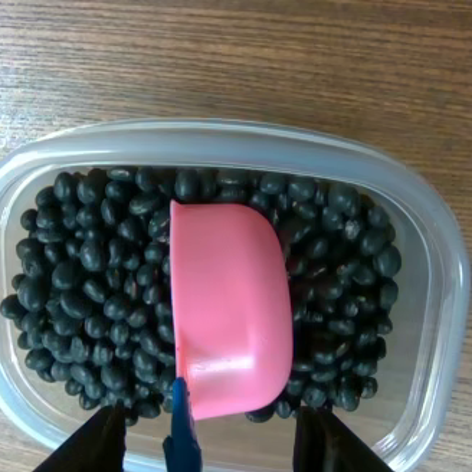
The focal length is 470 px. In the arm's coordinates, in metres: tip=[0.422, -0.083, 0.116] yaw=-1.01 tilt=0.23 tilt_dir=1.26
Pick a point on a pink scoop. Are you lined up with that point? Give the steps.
Pink scoop: at (229, 285)
Where the gripper would land: (238, 345)
Error right in the picture ≈ -0.004 m
Error up in the picture ≈ 0.017 m
Picture right, in the arm's axes = (cos(yaw), sin(yaw)) = (cos(-1.01), sin(-1.01)) = (0.532, -0.847)
Picture up, in the arm's axes = (-sin(yaw), cos(yaw)) = (0.847, 0.532)
Move = error right · picture right + error up · picture up = -0.004 · (0.532, -0.847) + 0.017 · (0.847, 0.532) = (0.012, 0.012) m
Target = tip + move = (0.422, -0.083) + (0.012, 0.012) = (0.434, -0.071) m
Length of the move = √(0.012² + 0.012²) = 0.017 m
Lined up (within 0.02 m)? 0.017 < 0.02, so yes
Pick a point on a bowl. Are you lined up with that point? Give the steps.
Bowl: at (396, 422)
Where the gripper would land: (238, 345)
Error right in the picture ≈ 0.050 m
Error up in the picture ≈ -0.031 m
Picture right, in the arm's axes = (cos(yaw), sin(yaw)) = (cos(-1.01), sin(-1.01)) = (0.532, -0.847)
Picture up, in the arm's axes = (-sin(yaw), cos(yaw)) = (0.847, 0.532)
Move = error right · picture right + error up · picture up = 0.050 · (0.532, -0.847) + (-0.031) · (0.847, 0.532) = (0.000, -0.059) m
Target = tip + move = (0.422, -0.083) + (0.000, -0.059) = (0.422, -0.142) m
Length of the move = √(0.000² + (-0.059)²) = 0.059 m
Lined up (within 0.02 m)? 0.059 ≥ 0.02, so no
